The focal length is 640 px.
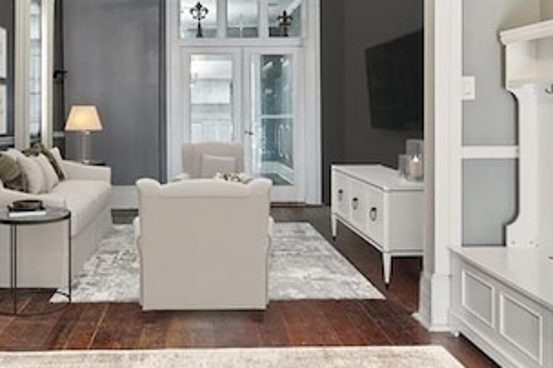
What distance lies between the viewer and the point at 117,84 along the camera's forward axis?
7.62m

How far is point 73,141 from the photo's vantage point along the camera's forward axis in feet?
24.6

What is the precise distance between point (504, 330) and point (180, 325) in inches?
66.5

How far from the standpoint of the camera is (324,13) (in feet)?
26.0

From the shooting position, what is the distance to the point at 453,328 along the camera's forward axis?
12.2 feet

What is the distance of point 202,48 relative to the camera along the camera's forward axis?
7.88m

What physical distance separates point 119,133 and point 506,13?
17.0ft

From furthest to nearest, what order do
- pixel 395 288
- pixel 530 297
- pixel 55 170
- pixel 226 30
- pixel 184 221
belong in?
pixel 226 30 → pixel 55 170 → pixel 395 288 → pixel 184 221 → pixel 530 297

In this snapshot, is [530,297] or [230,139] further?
[230,139]

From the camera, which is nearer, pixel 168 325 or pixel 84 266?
pixel 168 325

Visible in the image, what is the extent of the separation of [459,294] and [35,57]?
493cm

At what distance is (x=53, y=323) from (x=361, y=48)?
4.62 metres

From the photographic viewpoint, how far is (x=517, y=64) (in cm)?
357

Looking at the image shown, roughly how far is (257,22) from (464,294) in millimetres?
5272

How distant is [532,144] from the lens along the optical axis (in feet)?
11.9

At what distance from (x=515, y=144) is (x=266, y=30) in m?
4.80

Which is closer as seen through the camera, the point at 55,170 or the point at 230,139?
the point at 55,170

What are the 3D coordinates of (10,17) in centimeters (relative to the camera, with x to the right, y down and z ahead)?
(-250, -155, 558)

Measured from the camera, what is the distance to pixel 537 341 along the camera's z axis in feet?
9.40

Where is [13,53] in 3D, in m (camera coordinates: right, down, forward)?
(-2.52, -1.24, 5.75)

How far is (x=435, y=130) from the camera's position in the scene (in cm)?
369

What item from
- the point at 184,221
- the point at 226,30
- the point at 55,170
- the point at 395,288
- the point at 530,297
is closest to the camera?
the point at 530,297

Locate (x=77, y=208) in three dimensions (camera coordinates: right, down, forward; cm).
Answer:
(-144, 18, 451)
